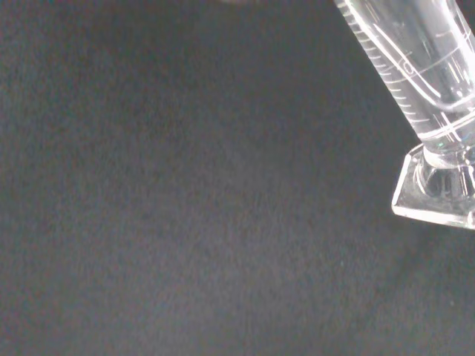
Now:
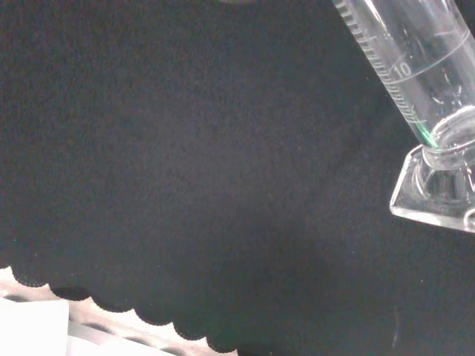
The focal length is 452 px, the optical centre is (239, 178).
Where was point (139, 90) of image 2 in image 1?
[166, 183]
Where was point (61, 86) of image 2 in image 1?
[84, 174]
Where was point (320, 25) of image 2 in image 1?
[370, 128]
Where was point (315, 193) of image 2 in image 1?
[360, 323]
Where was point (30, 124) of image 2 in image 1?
[46, 213]
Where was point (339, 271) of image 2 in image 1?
out of view
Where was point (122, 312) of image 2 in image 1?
out of view
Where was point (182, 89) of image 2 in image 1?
[213, 186]
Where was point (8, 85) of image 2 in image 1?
[30, 169]
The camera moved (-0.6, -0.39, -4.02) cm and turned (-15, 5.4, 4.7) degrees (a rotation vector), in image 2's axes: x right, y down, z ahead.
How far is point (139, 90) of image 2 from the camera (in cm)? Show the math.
In image 1: (166, 183)
Lens distortion: small
Without the rotation = (166, 183) rotated by (15, -5.4, -4.7) degrees = (114, 69)
Disparity in x = 114 - 139 = -25 px
Pixels from centre = 114 - 239 = -125 px
Depth = (focal length · move right - pixels from centre · move ahead) / disparity = (452 · (-0.6) - (-125) · (-4.02)) / (-25) = (-271.2 - 502.5) / (-25) = -773.7 / (-25) = 30.9 cm
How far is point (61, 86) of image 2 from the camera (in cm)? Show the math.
In image 1: (84, 174)
Lens distortion: small
Without the rotation = (84, 174) rotated by (15, -5.4, -4.7) degrees = (23, 66)
Disparity in x = 23 - 61 = -38 px
Pixels from centre = 23 - 239 = -216 px
Depth = (focal length · move right - pixels from centre · move ahead) / disparity = (452 · (-0.6) - (-216) · (-4.02)) / (-38) = (-271.2 - 868.32) / (-38) = -1139.52 / (-38) = 30.0 cm
